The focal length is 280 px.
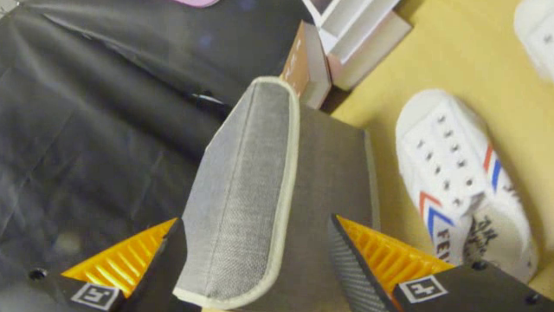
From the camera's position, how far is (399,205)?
0.28 meters

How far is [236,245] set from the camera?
18.9 cm

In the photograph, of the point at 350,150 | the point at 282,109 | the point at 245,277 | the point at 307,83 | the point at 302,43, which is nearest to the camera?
the point at 245,277

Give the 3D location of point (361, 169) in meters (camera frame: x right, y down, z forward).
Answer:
(0.095, 0.019, 0.312)

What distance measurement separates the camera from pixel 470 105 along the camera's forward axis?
9.21 inches

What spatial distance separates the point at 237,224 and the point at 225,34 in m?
0.94

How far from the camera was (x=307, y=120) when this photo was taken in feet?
0.96

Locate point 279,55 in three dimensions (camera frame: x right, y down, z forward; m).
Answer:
(0.011, -0.425, 0.987)

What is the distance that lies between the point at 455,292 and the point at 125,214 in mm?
909

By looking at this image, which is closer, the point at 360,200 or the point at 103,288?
the point at 103,288

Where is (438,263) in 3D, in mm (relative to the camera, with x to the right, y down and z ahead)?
(64, 52, 93)

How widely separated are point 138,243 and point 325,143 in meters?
0.22

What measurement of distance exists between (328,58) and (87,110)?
0.86m

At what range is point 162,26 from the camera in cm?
91.9

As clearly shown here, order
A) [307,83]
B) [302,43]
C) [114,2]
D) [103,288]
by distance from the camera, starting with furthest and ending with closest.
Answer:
[114,2]
[302,43]
[307,83]
[103,288]

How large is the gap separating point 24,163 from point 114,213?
0.37 metres

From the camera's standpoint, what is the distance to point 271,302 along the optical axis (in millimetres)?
182

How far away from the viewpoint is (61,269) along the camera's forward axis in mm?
599

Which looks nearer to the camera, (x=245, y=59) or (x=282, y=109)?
(x=282, y=109)

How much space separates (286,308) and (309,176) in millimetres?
133

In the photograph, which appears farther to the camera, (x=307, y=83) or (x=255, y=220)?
(x=307, y=83)

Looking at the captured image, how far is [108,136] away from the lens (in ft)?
2.81

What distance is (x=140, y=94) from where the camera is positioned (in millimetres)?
994
